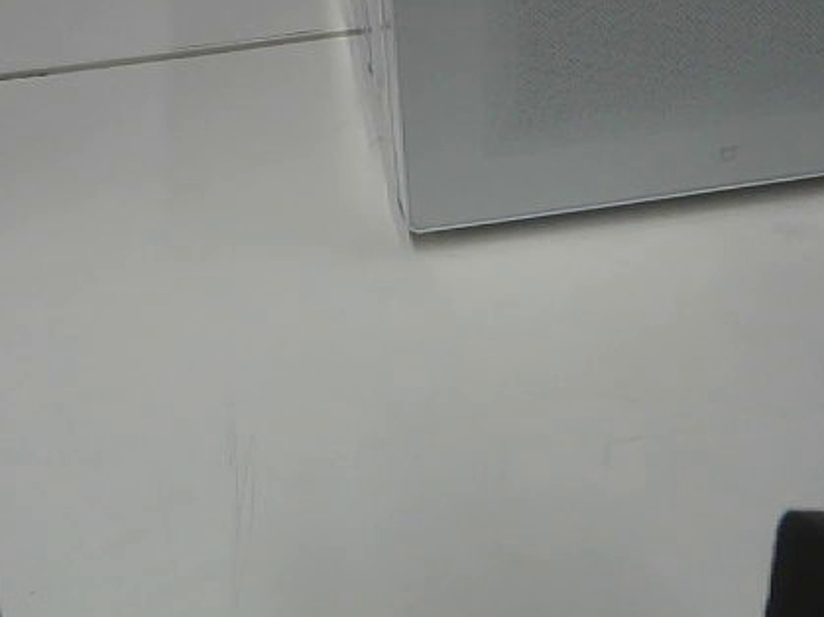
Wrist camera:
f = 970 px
The microwave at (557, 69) lies to the gripper's right.
The camera is separated from the microwave by 18.1 inches.
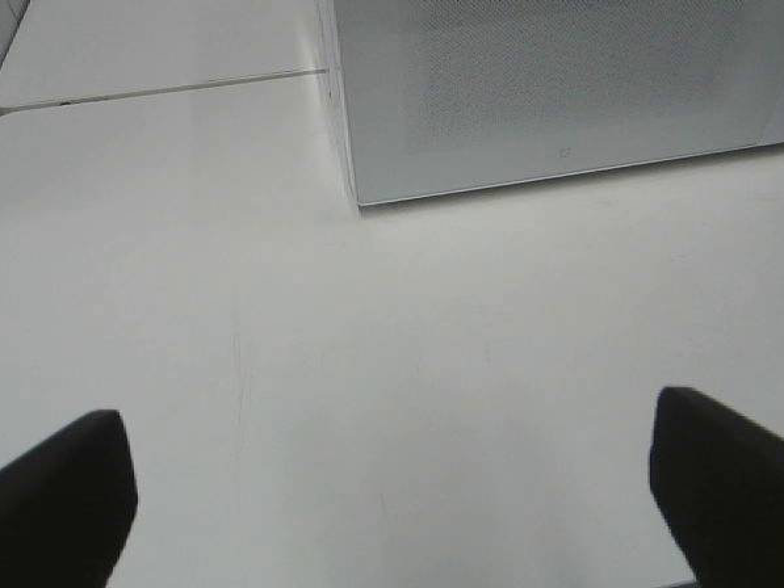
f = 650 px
The microwave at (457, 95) lies to the gripper's right.
The camera is separated from the microwave by 18.1 inches.
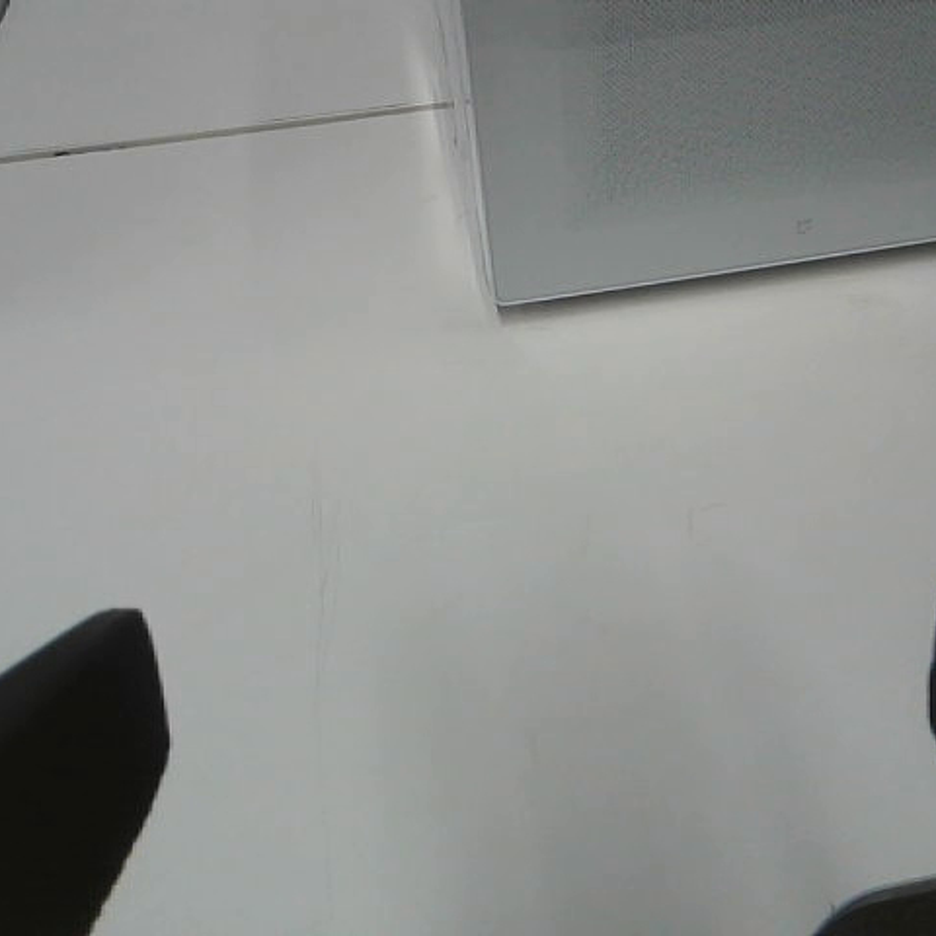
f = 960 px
The microwave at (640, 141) lies to the gripper's right.
The camera is separated from the microwave by 18.0 inches.
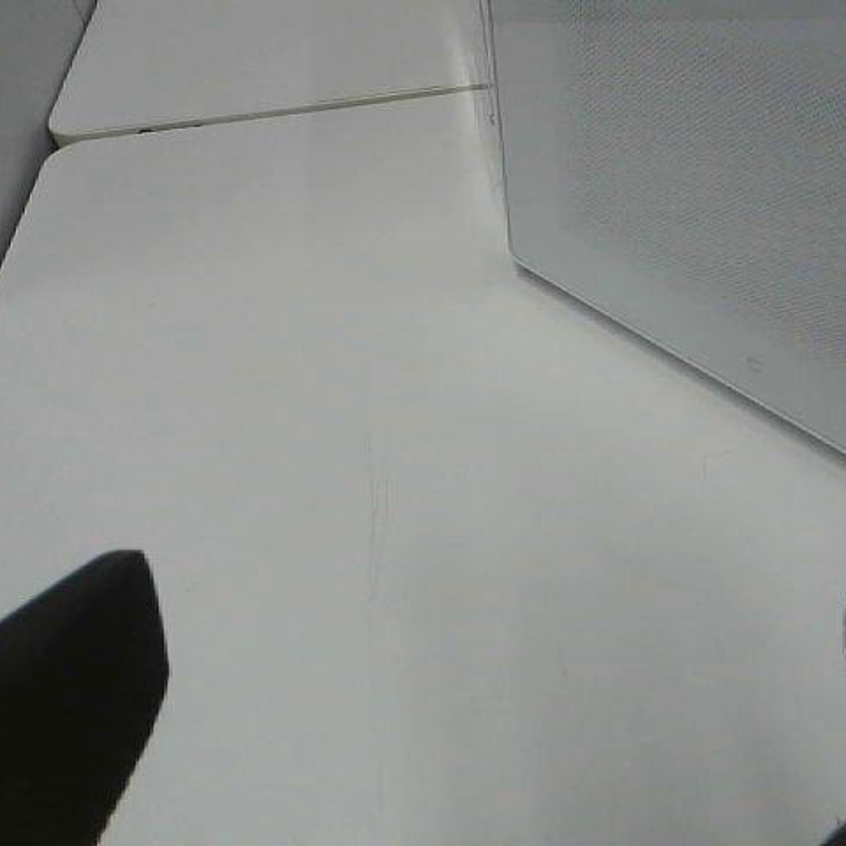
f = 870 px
The microwave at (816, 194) lies to the gripper's right.
The camera is separated from the microwave by 13.8 inches.
